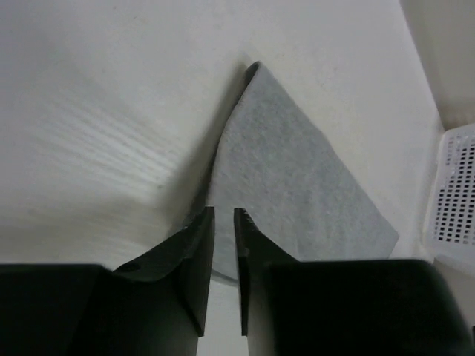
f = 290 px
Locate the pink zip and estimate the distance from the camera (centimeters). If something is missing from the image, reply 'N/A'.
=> N/A
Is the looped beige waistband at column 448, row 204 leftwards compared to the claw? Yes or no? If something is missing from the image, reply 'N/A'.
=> N/A
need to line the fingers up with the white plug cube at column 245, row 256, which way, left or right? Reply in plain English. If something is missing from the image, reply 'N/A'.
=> N/A
